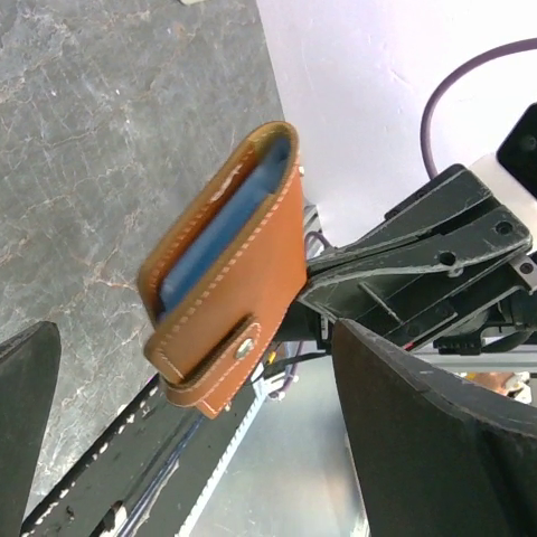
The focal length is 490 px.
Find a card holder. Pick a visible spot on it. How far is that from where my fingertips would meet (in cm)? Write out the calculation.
Where the fingertips would meet: at (193, 330), depth ≈ 14.9 cm
Card holder: at (223, 274), depth ≈ 13.4 cm
Forward = object depth − fingertip depth = 13.4 − 14.9 = -1.5 cm
Right of the fingertips ≈ 0.8 cm
Down from the fingertips ≈ -1.7 cm
Total distance = √(forward² + right² + down²) = √((-1.5)² + 0.8² + (-1.7)²) = 2.4 cm
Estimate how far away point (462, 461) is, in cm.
7.5
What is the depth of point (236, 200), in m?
0.143
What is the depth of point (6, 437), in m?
0.106
